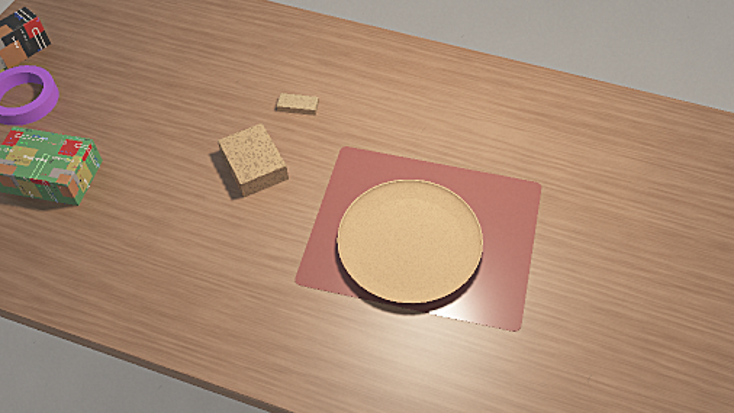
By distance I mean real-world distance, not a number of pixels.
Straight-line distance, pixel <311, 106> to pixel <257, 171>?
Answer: 158 mm
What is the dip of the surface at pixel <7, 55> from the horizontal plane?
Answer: 90°
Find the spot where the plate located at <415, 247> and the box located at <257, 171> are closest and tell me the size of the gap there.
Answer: 110 mm
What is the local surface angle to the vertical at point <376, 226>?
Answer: 90°
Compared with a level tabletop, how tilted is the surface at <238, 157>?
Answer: 1°
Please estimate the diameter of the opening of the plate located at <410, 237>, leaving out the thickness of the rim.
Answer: 194 mm
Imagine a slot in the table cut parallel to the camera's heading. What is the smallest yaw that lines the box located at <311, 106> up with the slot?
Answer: 80°
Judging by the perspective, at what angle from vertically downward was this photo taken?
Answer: 34°
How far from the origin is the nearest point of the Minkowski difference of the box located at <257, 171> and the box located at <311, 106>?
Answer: 54 mm
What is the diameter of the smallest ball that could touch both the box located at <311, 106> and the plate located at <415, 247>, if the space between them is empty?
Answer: 178 mm
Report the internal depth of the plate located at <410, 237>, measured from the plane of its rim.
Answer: 14 mm
